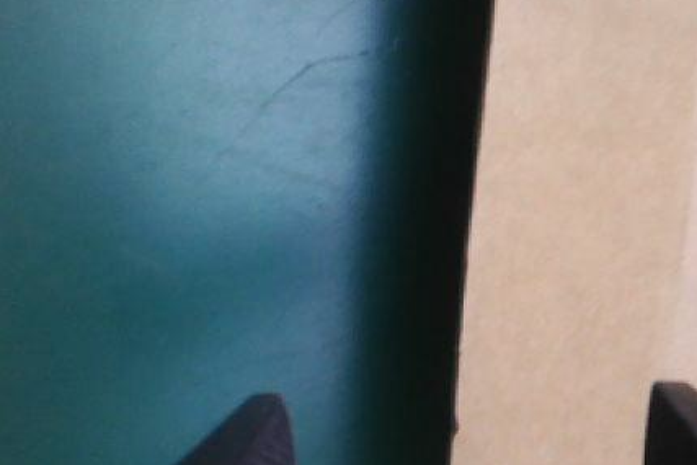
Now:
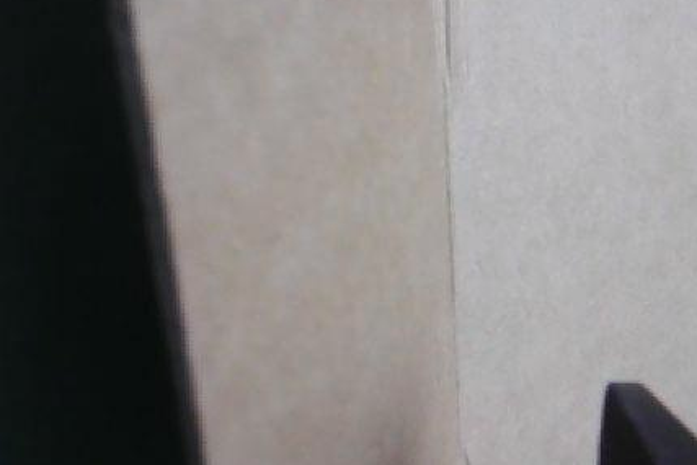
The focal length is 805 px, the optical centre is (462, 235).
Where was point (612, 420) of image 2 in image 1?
on the gripper
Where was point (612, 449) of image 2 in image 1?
on the gripper
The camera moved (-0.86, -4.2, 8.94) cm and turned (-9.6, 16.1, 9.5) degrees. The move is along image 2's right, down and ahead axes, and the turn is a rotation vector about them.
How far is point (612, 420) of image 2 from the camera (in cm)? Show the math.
In image 1: it moves with the camera, so can't triangulate
Depth by eye ≈ 10.7 cm
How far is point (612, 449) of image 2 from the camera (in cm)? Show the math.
In image 1: it moves with the camera, so can't triangulate
Depth by eye ≈ 10.8 cm
